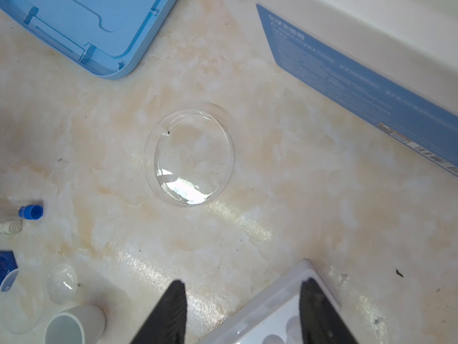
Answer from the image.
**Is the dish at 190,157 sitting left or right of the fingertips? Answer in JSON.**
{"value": "left"}

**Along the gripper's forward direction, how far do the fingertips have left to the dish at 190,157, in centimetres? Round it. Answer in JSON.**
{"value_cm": 18}

